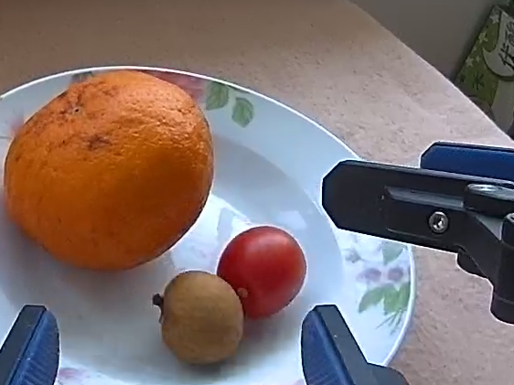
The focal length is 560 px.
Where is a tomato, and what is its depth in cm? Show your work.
Position in the image: (264, 264)
Edges: (240, 234), (288, 303)
Apparent size = √((288 - 240)² + (303 - 234)²) = 84 px
Physical size ≈ 2.9 cm
Depth = focal length × physical size / apparent size = 560 × 2.9 / 84 = 19.3 cm
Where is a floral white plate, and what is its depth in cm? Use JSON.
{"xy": [123, 384], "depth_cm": 15.3}
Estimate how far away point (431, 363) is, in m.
0.200
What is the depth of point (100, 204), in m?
0.164
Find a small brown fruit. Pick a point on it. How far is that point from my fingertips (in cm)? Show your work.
Where the fingertips would meet: pixel (179, 319), depth ≈ 13.1 cm
Small brown fruit: pixel (198, 305), depth ≈ 17.1 cm
Ahead = object depth - fingertip depth = 17.1 - 13.1 = 4.0 cm
Right of the fingertips ≈ 0.6 cm
Down from the fingertips ≈ 0.7 cm
Straight-line distance = √(ahead² + right² + down²) = √(4.0² + 0.6² + 0.7²) = 4.1 cm
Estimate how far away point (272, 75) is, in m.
0.339
